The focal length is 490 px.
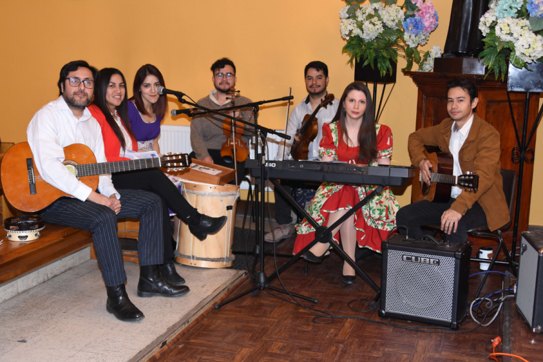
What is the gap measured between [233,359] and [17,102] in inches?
184

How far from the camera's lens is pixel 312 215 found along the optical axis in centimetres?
321

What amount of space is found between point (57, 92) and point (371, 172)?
4239 mm

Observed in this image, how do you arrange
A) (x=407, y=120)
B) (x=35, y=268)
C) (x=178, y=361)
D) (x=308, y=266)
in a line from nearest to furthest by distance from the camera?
(x=178, y=361)
(x=35, y=268)
(x=308, y=266)
(x=407, y=120)

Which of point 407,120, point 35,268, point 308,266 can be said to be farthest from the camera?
point 407,120

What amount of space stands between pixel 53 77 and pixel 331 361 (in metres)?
4.69

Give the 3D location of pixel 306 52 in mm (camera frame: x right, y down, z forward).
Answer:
(341, -1237, 4762)

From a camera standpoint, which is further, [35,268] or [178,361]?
[35,268]

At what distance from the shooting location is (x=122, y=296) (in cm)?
260

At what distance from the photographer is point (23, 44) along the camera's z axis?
5.53 meters

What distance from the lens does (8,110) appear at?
5660mm

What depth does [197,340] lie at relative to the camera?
8.02 feet

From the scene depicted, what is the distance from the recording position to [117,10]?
17.1ft

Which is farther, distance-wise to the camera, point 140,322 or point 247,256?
point 247,256

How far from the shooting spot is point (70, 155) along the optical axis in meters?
2.65

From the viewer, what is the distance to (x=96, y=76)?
294cm

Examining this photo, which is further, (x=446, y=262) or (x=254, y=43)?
(x=254, y=43)

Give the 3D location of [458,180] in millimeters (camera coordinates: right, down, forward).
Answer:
(1062, -5, 2807)

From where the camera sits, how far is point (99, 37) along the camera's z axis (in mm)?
5305

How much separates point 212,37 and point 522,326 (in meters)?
3.84

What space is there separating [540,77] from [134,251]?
295cm

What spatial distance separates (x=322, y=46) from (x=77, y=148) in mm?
2779

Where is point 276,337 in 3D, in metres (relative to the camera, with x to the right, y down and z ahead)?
(0.02, 0.78, 2.46)
